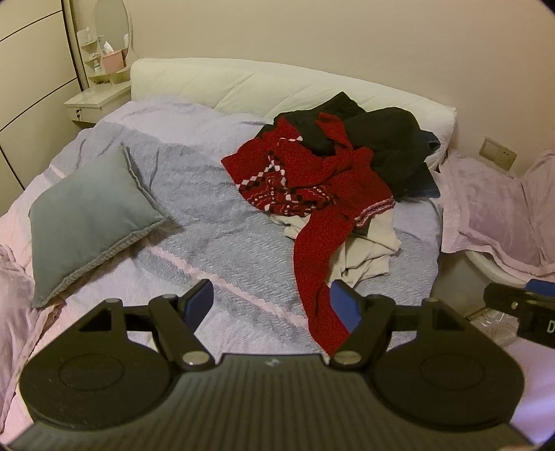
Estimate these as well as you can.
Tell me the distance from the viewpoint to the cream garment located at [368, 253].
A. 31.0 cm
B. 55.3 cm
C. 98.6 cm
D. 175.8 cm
B. 55.3 cm

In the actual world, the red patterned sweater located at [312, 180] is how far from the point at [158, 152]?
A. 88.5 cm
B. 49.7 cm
B. 49.7 cm

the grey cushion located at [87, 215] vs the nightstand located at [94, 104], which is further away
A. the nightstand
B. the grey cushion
A. the nightstand

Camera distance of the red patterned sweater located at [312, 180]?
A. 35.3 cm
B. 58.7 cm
B. 58.7 cm

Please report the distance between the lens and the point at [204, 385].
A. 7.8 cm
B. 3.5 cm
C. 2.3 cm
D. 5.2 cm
D. 5.2 cm

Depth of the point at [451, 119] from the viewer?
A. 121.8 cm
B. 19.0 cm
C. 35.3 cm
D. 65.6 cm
D. 65.6 cm

